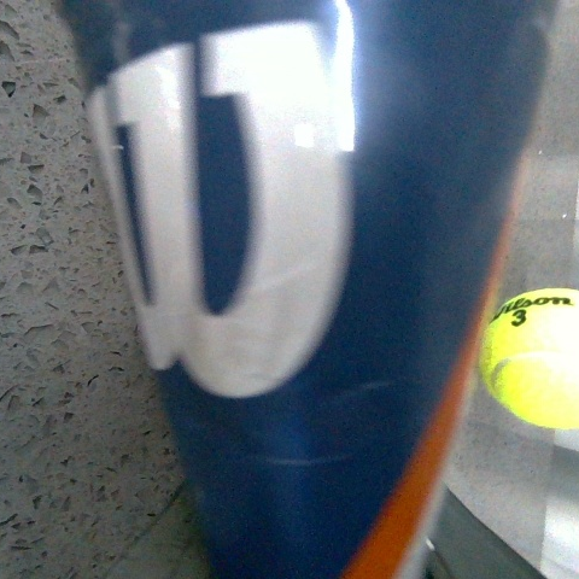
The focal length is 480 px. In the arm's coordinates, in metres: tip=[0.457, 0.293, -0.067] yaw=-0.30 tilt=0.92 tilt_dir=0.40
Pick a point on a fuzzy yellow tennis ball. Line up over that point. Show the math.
Fuzzy yellow tennis ball: at (557, 357)
Going straight down, the gripper lands at: (195, 384)
Error right in the picture ≈ 0.170 m
Error up in the picture ≈ -0.001 m
Picture right, in the arm's axes = (cos(yaw), sin(yaw)) = (cos(-0.30), sin(-0.30)) = (0.955, -0.296)
Picture up, in the arm's axes = (-sin(yaw), cos(yaw)) = (0.296, 0.955)
Move = error right · picture right + error up · picture up = 0.170 · (0.955, -0.296) + (-0.001) · (0.296, 0.955) = (0.162, -0.051) m
New position = tip + move = (0.457, 0.293) + (0.162, -0.051) = (0.619, 0.242) m
Distance to move = √(0.162² + (-0.051)²) = 0.170 m
Already lined up (within 0.02 m)? 0.170 ≥ 0.02, so no
